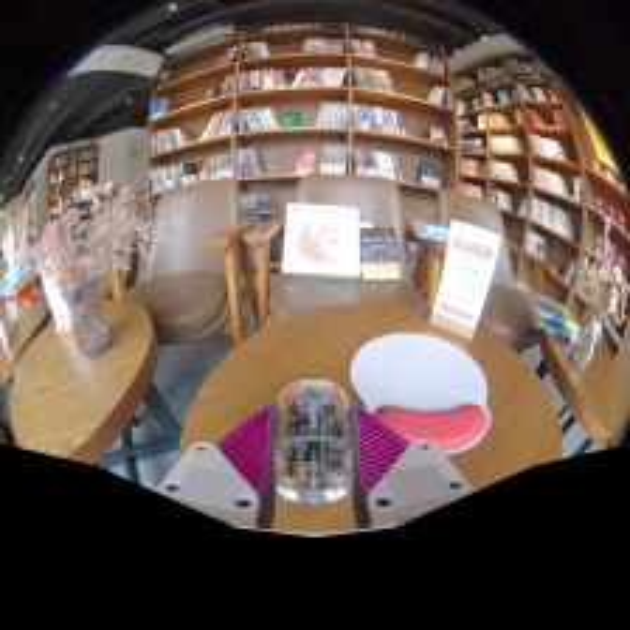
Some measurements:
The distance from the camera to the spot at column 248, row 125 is 140.4 cm.
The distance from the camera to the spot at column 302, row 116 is 156.8 cm.
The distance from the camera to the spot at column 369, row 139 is 163.2 cm.
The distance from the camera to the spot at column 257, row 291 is 133.6 cm.
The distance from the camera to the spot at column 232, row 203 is 96.1 cm.
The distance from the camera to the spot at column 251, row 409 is 30.2 cm.
